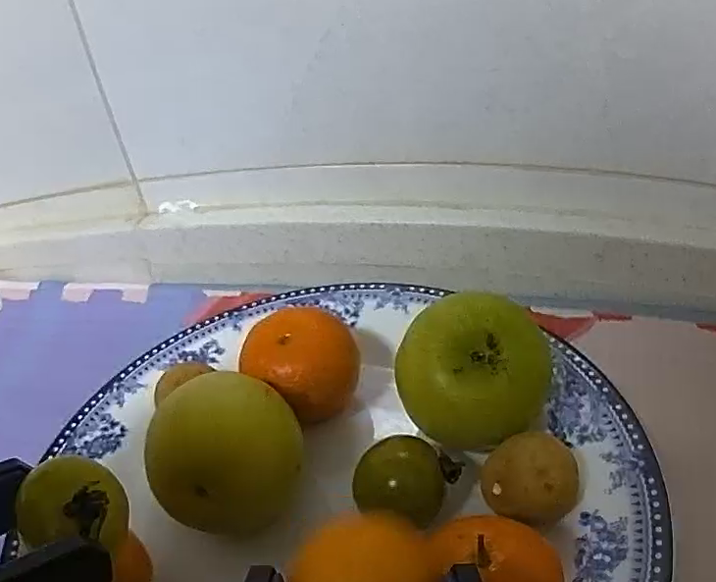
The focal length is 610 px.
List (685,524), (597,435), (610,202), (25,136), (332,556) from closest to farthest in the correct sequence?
(332,556) < (685,524) < (597,435) < (610,202) < (25,136)

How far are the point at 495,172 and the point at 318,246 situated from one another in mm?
81

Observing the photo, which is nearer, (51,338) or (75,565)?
(75,565)

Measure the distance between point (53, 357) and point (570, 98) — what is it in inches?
10.24

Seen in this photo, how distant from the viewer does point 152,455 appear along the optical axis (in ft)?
0.549

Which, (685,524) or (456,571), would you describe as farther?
(685,524)

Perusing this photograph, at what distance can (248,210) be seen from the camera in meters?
0.271

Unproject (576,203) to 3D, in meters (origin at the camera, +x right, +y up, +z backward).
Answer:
(0.083, 0.036, -0.222)

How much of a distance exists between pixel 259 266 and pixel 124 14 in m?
0.132

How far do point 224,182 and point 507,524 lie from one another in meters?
0.199

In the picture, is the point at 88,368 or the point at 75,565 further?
the point at 88,368

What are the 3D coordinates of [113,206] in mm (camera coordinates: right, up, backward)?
(-126, 48, -296)

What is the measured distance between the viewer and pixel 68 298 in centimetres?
30.9

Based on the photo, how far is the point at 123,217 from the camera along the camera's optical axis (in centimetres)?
29.4

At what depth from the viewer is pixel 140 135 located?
268 mm

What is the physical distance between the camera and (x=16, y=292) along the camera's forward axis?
0.327m

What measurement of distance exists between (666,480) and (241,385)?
0.136 m

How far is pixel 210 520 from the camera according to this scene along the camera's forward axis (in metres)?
0.164

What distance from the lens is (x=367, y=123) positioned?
0.235 metres

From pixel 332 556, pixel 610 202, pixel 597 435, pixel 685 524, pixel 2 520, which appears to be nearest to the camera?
pixel 332 556

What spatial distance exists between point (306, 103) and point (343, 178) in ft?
0.118

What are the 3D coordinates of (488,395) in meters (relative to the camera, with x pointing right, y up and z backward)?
(0.037, -0.029, -0.167)

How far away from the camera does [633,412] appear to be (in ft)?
0.585
